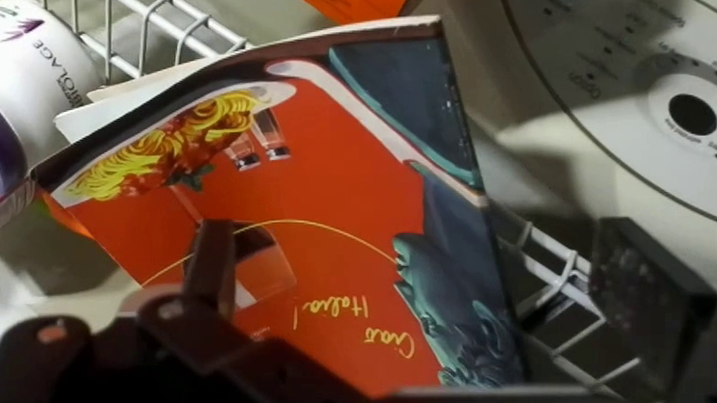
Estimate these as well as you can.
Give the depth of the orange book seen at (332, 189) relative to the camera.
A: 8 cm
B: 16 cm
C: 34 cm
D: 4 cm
C
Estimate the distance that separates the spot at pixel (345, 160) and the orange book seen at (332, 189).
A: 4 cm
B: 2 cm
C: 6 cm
B
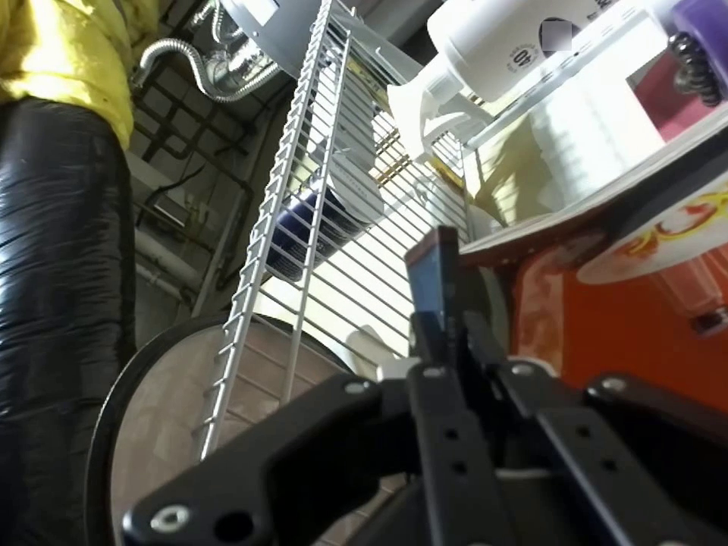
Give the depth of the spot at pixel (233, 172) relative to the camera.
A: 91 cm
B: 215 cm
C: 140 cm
B
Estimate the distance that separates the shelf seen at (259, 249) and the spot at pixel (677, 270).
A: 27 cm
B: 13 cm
A
